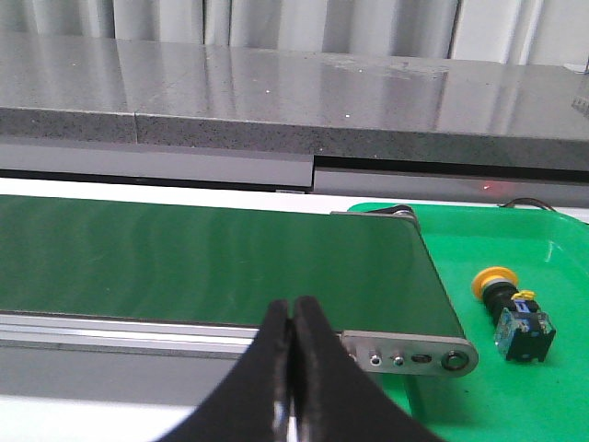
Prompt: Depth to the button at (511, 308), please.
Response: It's about 0.351 m away.

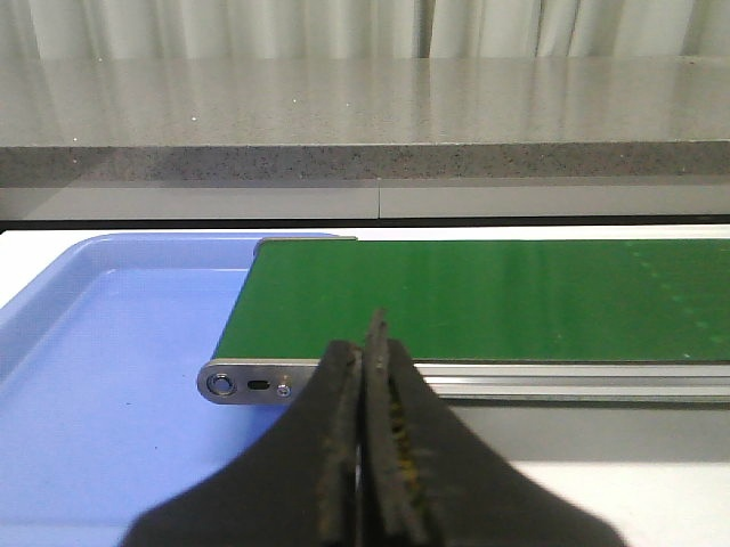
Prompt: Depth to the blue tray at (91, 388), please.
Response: It's about 0.382 m away.

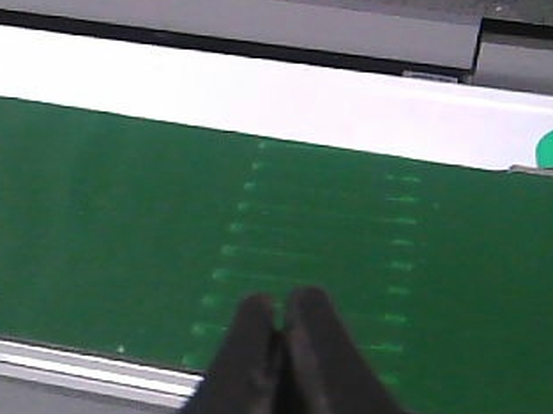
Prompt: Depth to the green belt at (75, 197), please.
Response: It's about 0.399 m away.

